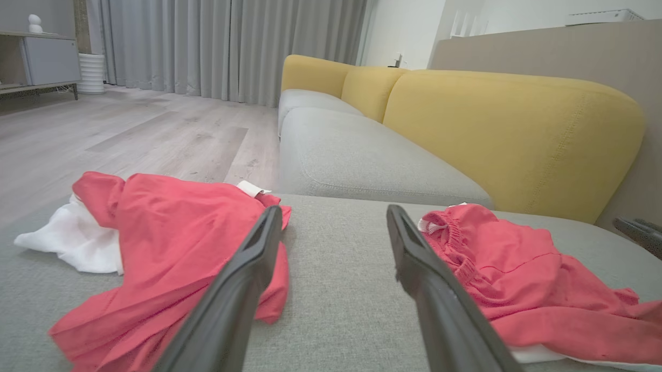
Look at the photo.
- the surface at x=569, y=95 z distance from camera: 63.1 cm
- the surface at x=521, y=174 distance to camera: 70.2 cm
- estimated depth of the surface at x=603, y=174: 66.0 cm
